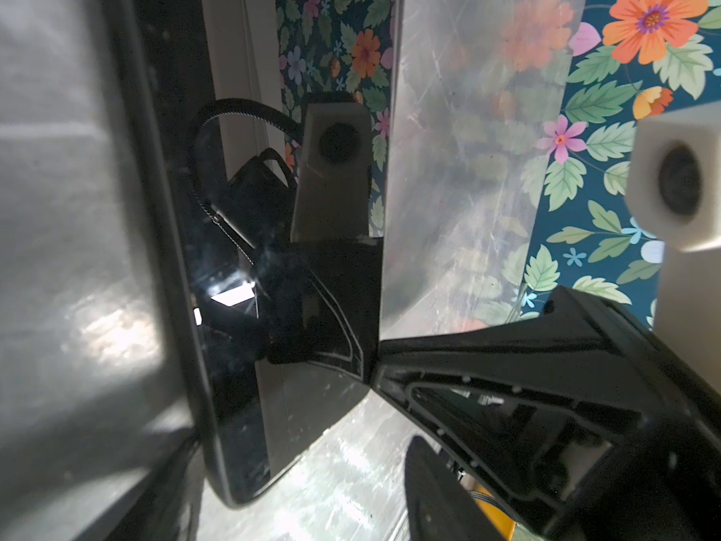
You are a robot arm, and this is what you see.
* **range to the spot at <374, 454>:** 0.22 m
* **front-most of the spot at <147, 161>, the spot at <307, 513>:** the spot at <147, 161>
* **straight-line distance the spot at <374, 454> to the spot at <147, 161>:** 0.21 m
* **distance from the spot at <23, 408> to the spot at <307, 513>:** 0.14 m
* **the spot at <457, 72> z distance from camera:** 0.18 m
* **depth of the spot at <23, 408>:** 0.05 m
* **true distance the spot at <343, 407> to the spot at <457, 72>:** 0.16 m
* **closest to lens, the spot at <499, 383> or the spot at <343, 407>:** the spot at <499, 383>
